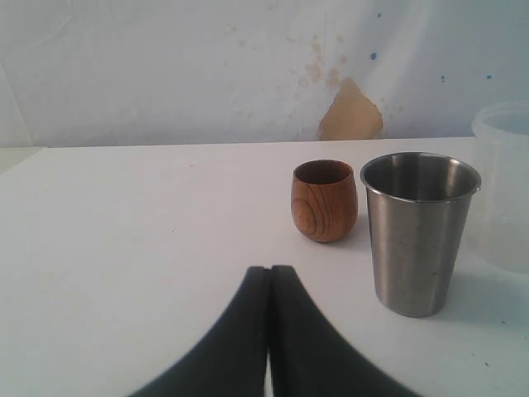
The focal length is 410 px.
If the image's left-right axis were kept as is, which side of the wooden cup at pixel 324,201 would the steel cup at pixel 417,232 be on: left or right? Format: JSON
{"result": "right"}

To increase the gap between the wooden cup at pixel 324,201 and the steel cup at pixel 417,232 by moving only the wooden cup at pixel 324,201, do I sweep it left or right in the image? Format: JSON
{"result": "left"}

